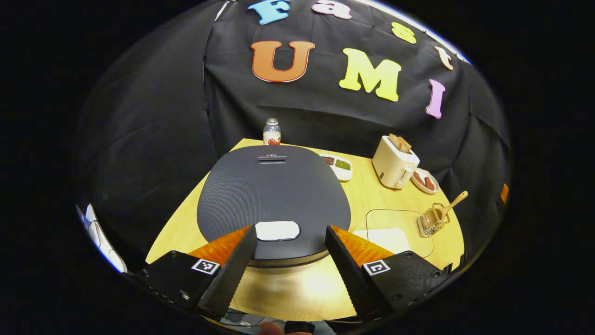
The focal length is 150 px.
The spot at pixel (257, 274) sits 0.227 m from the camera.
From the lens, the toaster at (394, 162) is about 0.443 m away.
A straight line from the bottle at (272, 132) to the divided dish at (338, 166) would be 0.304 m long.
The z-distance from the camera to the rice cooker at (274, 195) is 0.196 m.
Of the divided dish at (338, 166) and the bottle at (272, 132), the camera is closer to the bottle.
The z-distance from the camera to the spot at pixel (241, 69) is 0.551 m.
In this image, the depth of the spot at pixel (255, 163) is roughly 0.249 m.
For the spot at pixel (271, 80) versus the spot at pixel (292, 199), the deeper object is the spot at pixel (271, 80).
